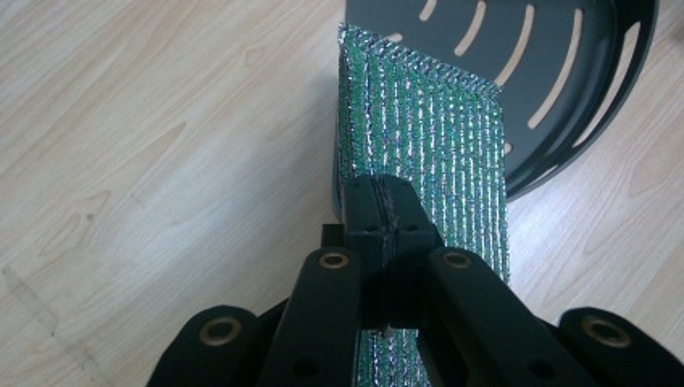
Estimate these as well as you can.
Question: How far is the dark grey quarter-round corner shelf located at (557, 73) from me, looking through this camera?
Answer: About 27.4 cm

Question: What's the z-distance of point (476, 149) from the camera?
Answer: About 16.9 cm

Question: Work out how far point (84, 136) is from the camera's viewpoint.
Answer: About 25.6 cm

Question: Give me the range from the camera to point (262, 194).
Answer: About 25.2 cm

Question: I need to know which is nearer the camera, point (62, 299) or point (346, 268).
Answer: Point (346, 268)

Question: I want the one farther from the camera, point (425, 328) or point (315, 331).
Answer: Point (425, 328)

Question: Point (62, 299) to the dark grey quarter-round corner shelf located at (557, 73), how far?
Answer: About 39.8 cm

